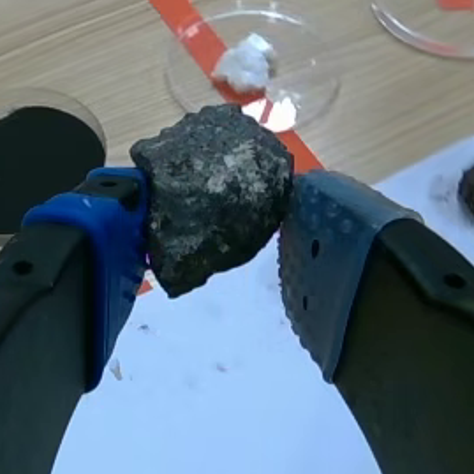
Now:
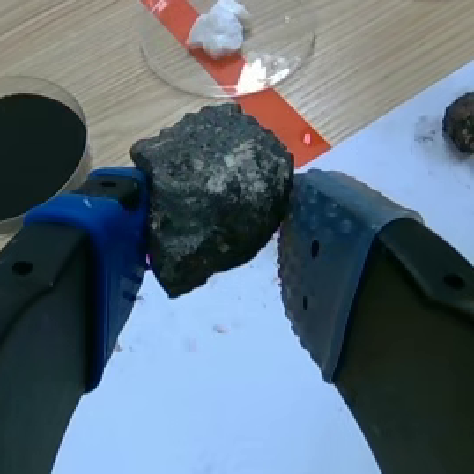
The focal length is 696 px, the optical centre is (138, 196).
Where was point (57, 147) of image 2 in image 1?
[73, 164]
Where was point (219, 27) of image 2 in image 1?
[246, 63]
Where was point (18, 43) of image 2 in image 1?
[42, 54]
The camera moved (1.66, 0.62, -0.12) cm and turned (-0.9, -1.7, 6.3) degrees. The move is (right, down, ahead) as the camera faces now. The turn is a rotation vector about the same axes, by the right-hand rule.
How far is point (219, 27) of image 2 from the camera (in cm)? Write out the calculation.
In image 1: (246, 63)
Lens distortion: small
Without the rotation = (246, 63) rotated by (0.9, 1.7, -6.3) degrees = (252, 39)
Parallax in x = 252 − 219 = 33 px
Pixels from centre = 252 − 138 = 114 px
Depth = (focal length × move right − pixels from centre × move ahead) / parallax = (696 × 1.66 − 114 × (-0.12)) / 33 = (1155.36 − (-13.68)) / 33 = 1169.04 / 33 = 35.4 cm
